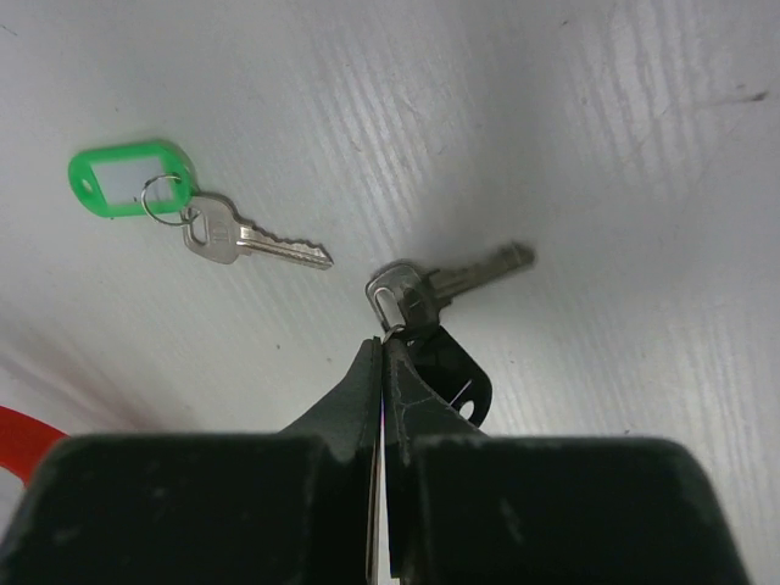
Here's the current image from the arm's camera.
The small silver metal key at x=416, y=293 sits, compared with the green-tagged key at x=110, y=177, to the right in the photo.
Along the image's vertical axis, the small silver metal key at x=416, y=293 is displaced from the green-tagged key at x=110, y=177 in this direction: down.
